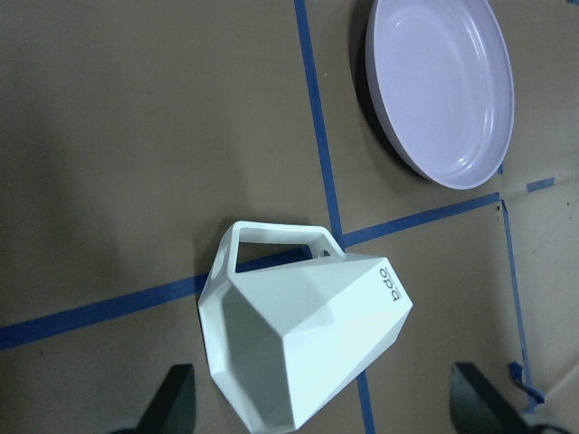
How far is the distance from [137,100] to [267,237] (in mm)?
107

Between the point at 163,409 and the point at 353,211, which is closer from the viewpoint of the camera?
the point at 163,409

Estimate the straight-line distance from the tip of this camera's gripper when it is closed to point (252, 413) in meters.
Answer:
0.077

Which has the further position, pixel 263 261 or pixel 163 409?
pixel 263 261

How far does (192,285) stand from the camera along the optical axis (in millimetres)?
237

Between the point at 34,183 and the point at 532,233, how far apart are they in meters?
0.488

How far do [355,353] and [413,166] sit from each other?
169mm

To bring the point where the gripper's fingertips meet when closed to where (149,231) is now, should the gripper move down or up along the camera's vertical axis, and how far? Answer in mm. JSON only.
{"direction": "up", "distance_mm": 51}

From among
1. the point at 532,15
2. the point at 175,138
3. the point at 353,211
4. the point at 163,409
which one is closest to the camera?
the point at 163,409

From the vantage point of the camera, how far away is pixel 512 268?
0.450m

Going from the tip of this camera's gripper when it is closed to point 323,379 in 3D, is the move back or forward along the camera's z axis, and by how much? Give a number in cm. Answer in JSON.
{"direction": "forward", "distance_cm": 3.7}

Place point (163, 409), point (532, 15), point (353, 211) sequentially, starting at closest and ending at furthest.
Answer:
1. point (163, 409)
2. point (353, 211)
3. point (532, 15)

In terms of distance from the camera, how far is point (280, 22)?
0.284 metres

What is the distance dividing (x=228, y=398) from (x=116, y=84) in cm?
17.9

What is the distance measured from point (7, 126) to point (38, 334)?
0.097 meters

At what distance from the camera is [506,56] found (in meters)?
0.410

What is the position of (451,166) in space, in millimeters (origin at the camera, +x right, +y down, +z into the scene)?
(145, -45, 383)

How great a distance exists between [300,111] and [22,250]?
7.28 inches

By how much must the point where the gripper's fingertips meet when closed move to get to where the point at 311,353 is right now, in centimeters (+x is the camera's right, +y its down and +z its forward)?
(-0.3, 0.5, 3.3)

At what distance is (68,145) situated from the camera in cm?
20.4

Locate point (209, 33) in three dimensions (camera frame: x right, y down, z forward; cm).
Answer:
(-5.1, -11.0, 25.2)

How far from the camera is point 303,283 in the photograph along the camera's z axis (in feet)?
0.708

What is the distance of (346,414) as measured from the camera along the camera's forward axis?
30.1cm

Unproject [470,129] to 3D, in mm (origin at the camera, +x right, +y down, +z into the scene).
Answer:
(172, -84, 406)

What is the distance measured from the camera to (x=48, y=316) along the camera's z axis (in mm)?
195

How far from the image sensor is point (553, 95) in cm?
53.3

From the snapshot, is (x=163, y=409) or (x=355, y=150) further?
(x=355, y=150)
